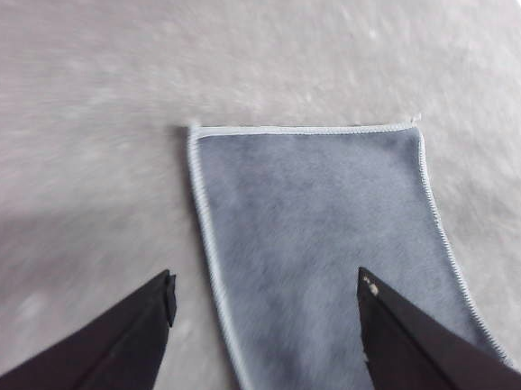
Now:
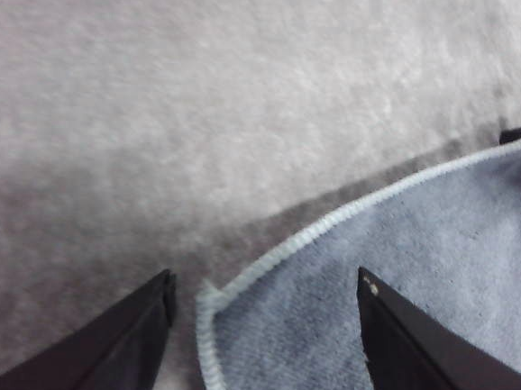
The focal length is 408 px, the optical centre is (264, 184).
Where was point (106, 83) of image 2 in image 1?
[159, 52]
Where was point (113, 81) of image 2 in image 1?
[161, 52]
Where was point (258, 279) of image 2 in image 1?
[222, 142]
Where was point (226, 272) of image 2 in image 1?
[207, 140]
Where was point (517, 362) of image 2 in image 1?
[410, 265]
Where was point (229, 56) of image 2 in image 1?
[215, 54]
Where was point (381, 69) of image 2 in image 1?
[305, 78]
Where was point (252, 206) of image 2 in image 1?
[223, 117]
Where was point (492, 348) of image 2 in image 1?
[386, 246]
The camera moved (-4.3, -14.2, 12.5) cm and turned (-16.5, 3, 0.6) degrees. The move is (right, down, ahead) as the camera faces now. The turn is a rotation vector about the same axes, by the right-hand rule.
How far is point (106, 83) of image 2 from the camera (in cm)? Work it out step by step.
Same point in image 1: (159, 52)
Lens distortion: small
Without the rotation = (159, 52) rotated by (16.5, -3, -0.6) degrees = (115, -98)
Disparity in y = -98 - 83 = -181 px
Pixels from centre = -98 - 184 = -282 px
Depth = (focal length * move down - pixels from centre * move ahead) / disparity = (408 * (-14.2) - (-282) * 12.5) / (-181) = (-5793.6 - (-3525)) / (-181) = -2268.6 / (-181) = 12.5 cm
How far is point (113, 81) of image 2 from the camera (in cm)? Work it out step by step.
Same point in image 1: (161, 52)
Lens distortion: small
Without the rotation = (161, 52) rotated by (16.5, -3, -0.6) degrees = (118, -98)
Disparity in y = -98 - 81 = -179 px
Pixels from centre = -98 - 184 = -282 px
Depth = (focal length * move down - pixels from centre * move ahead) / disparity = (408 * (-14.2) - (-282) * 12.5) / (-179) = (-5793.6 - (-3525)) / (-179) = -2268.6 / (-179) = 12.7 cm
